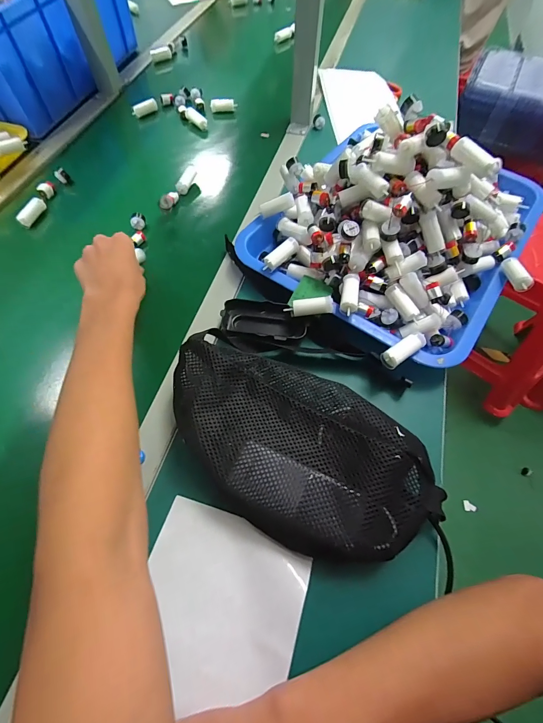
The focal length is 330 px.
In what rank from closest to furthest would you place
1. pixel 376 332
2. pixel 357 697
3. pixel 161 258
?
pixel 357 697 → pixel 376 332 → pixel 161 258

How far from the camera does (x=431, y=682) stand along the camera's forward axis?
0.251 metres

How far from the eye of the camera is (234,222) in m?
0.557

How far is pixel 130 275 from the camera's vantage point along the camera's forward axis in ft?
1.264

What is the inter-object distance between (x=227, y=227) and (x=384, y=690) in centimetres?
58.3

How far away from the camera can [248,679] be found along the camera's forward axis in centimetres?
27.6

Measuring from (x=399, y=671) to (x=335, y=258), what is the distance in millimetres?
406

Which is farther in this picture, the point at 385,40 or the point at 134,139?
the point at 385,40

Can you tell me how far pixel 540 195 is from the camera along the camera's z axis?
53.6 cm

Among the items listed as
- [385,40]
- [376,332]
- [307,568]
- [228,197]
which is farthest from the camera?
[385,40]

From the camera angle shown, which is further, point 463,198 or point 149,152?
point 149,152

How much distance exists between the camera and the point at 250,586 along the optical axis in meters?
0.312

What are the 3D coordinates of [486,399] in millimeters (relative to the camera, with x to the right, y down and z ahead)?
(746, 132, 1145)

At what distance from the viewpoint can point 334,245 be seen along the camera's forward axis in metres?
0.439

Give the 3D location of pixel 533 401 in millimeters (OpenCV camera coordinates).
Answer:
(952, 147, 1196)

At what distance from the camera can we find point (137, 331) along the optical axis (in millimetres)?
481

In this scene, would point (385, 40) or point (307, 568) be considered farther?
point (385, 40)

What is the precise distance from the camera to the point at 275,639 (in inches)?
11.43

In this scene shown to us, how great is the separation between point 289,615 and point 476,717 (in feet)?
0.483

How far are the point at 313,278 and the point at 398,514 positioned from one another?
29.2 centimetres

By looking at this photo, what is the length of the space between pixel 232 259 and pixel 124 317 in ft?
0.724

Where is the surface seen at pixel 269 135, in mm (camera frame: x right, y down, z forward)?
(-5, -477, 696)

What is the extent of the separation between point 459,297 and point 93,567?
0.500 meters
